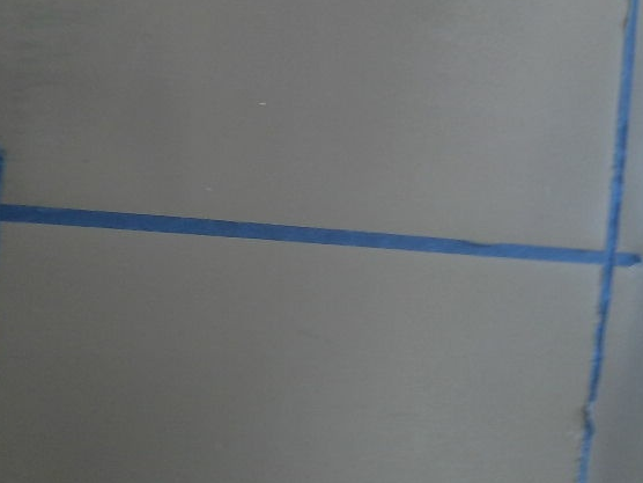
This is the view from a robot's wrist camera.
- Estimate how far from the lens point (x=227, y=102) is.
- 33.3 cm
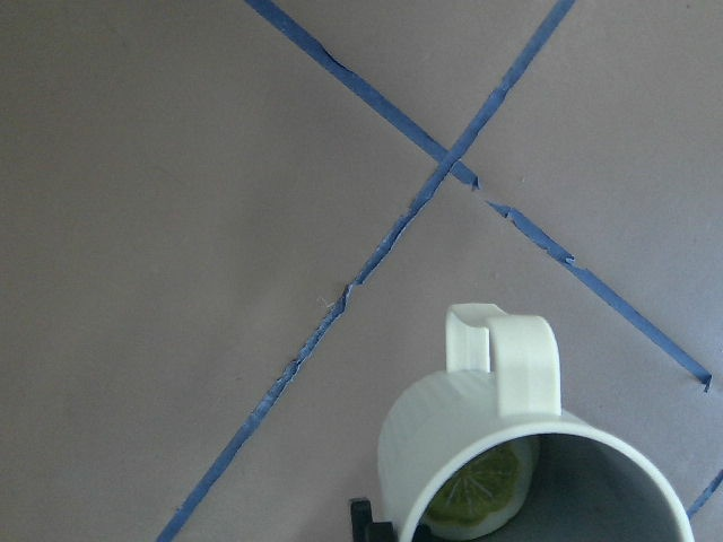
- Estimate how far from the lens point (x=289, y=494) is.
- 39.1 cm
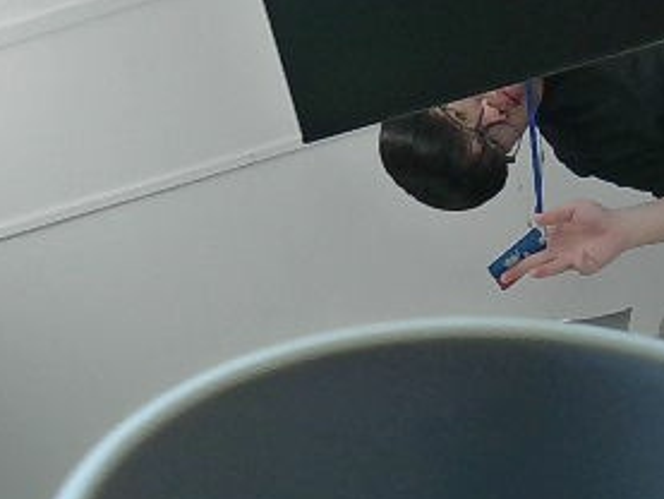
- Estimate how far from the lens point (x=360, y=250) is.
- 276.3 cm
